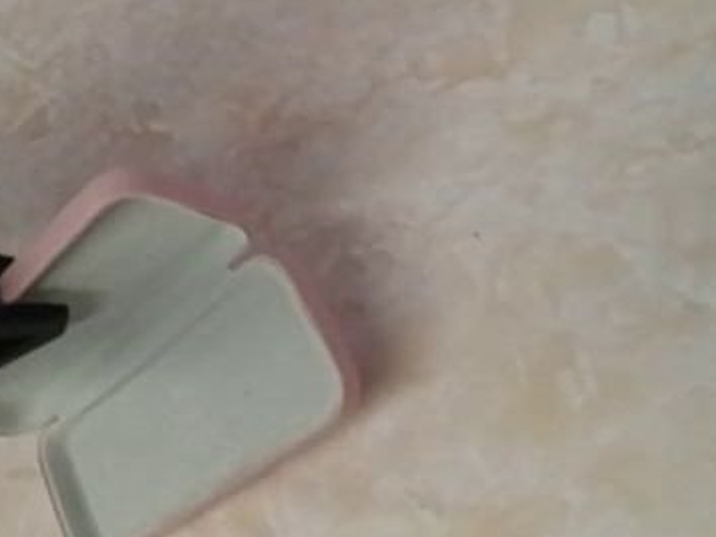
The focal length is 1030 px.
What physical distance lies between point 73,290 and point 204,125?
0.16 metres

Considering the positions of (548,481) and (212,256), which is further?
(212,256)

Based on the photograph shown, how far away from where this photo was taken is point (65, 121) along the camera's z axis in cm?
59.9

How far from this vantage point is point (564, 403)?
13.46 inches

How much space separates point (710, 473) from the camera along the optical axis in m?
0.30

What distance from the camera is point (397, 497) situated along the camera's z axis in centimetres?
36.6

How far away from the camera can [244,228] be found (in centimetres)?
37.8

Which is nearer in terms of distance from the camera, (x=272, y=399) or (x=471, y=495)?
(x=471, y=495)

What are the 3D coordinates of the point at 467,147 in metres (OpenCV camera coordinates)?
(0.044, -0.048, 0.408)

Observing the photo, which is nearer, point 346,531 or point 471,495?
point 471,495

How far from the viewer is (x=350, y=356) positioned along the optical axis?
381mm

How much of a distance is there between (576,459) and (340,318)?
0.12 m

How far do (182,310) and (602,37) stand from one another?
19.8 centimetres

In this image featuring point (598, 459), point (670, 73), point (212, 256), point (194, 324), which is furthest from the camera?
point (194, 324)

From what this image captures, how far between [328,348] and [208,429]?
6.8cm

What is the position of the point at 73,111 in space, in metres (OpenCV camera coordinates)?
(-0.170, -0.095, 0.598)

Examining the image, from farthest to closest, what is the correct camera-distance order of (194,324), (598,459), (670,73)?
(194,324)
(670,73)
(598,459)

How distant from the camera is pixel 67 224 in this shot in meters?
0.34

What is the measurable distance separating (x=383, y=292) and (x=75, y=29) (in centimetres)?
34.1

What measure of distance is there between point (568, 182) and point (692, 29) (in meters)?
0.07

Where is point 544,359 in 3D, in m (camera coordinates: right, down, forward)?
(0.064, 0.031, 0.353)

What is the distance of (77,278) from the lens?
37.1cm

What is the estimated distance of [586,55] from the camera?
15.34 inches
